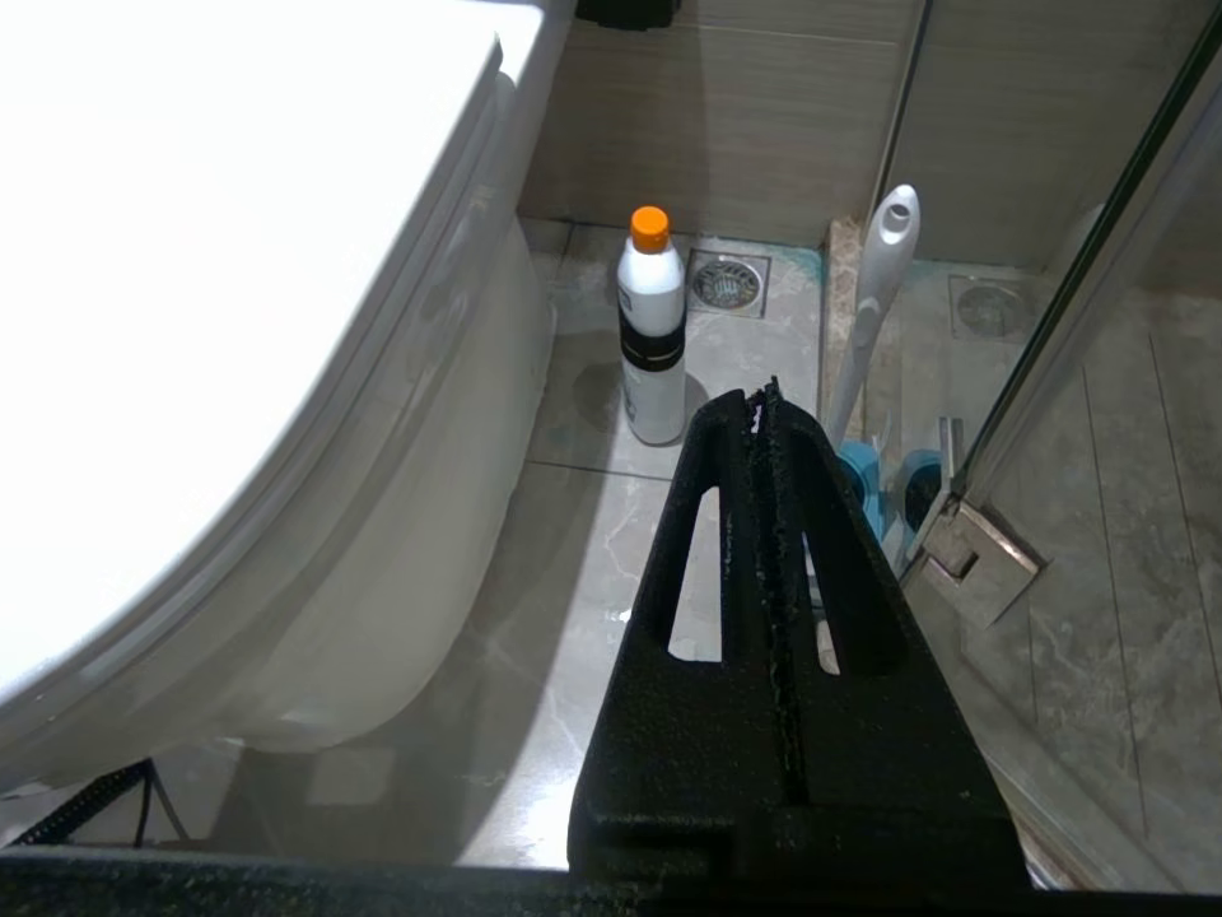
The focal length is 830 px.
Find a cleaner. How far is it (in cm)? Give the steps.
Location: (652, 327)
Edge pixels: (619, 328), (686, 325)
Size in the image = √((686 − 619)² + (328 − 325)²) = 67 px
Real size ≈ 6.2 cm
Depth = focal length × real size / size in the image = 830 × 6.2 / 67 = 76.8 cm
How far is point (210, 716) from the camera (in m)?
0.450
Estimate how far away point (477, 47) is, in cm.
51.9
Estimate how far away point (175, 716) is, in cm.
41.9
